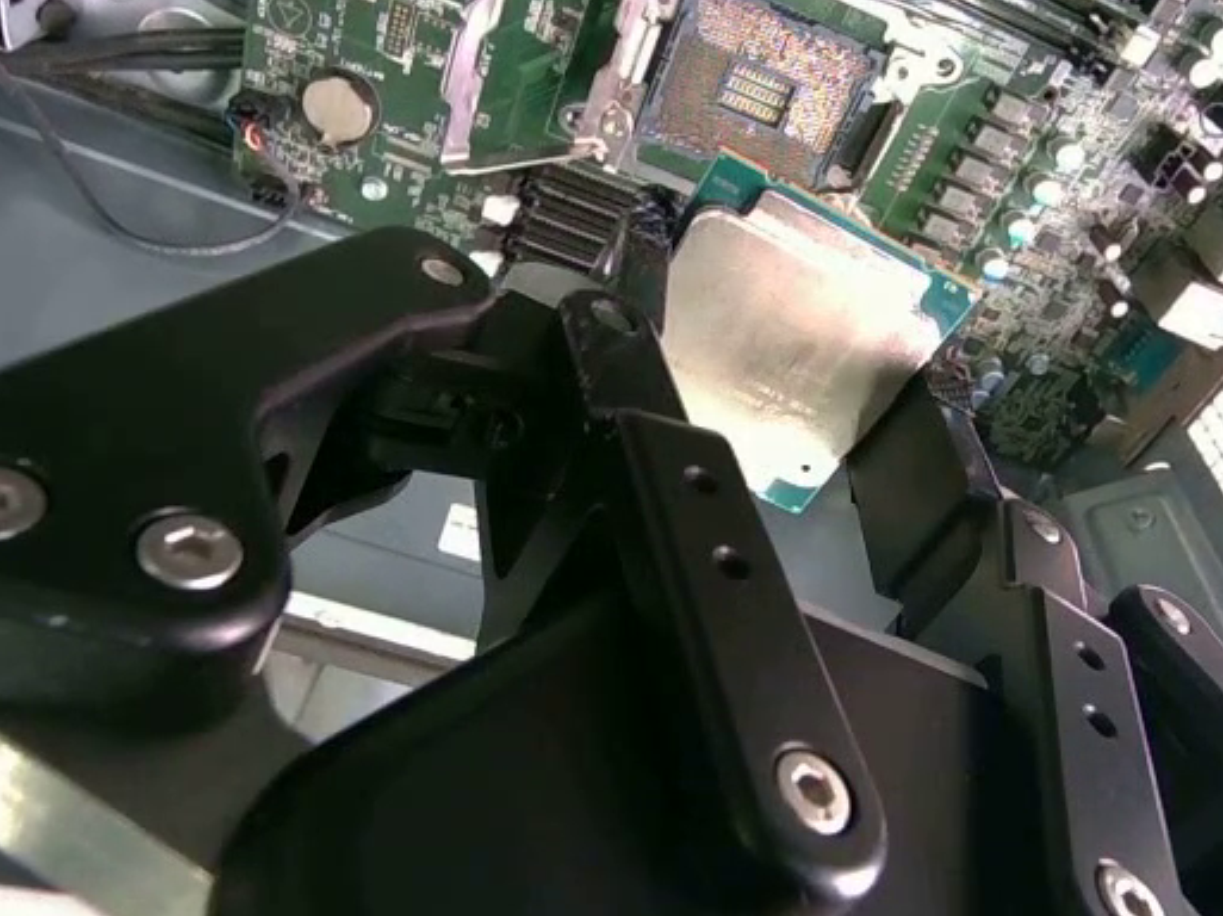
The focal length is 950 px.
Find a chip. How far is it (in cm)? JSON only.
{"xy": [790, 354], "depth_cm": 14.6}
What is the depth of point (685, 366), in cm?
14.5
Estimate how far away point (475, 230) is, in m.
0.295
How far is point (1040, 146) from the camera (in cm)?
28.5
